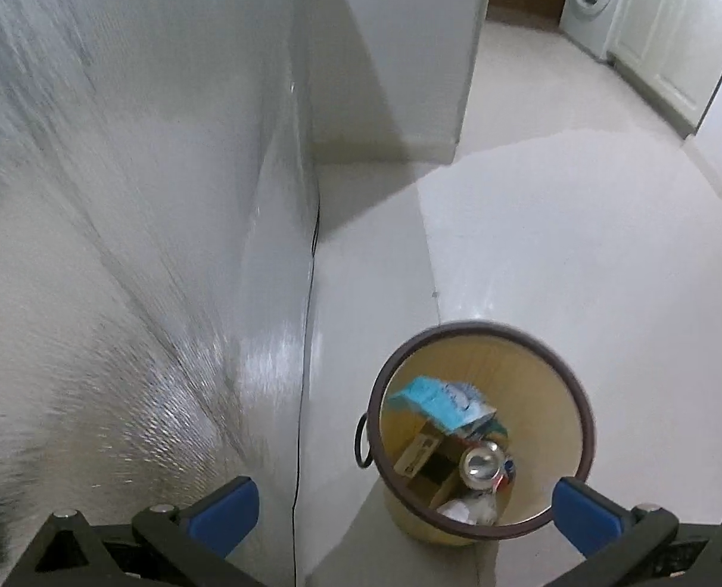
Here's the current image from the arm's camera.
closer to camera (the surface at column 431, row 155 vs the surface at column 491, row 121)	The surface at column 431, row 155.
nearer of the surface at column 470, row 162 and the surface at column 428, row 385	The surface at column 428, row 385.
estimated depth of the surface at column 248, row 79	39.2 centimetres.
